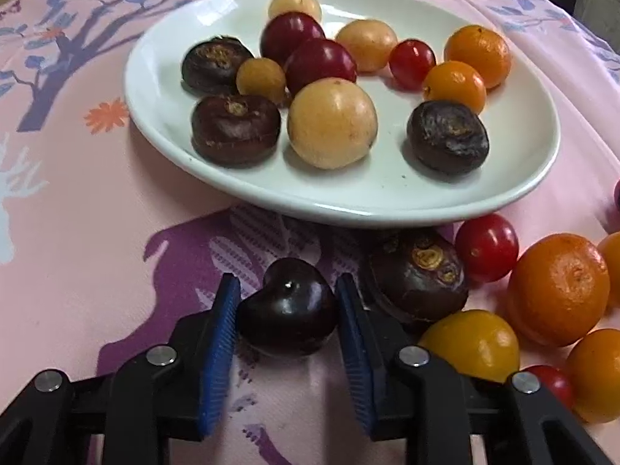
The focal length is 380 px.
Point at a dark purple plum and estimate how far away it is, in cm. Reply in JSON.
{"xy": [287, 315], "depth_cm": 11.0}
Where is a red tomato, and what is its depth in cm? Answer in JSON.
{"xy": [487, 239], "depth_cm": 13.2}
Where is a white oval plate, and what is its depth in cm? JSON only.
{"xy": [525, 131], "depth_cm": 18.3}
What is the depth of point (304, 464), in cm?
9.9
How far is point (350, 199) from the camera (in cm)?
16.1
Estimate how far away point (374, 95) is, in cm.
21.9
